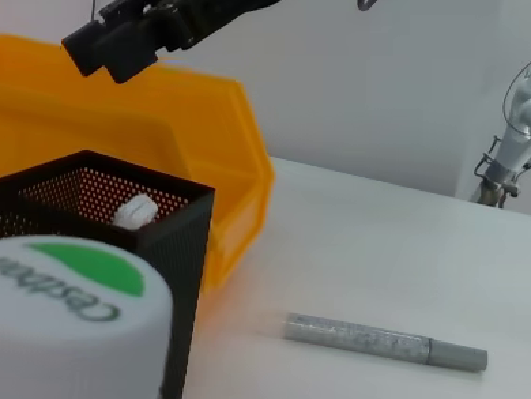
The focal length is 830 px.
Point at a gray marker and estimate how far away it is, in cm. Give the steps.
Pixel: (312, 330)
Edges: (285, 325), (486, 361)
Size in the image = √((486 − 285)² + (361 − 325)²) = 204 px
Real size ≈ 11.2 cm
Distance from the camera = focal length × real size / size in the image = 830 × 11.2 / 204 = 45.6 cm
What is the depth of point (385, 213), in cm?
70.6
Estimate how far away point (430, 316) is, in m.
0.52
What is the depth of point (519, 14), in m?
2.10
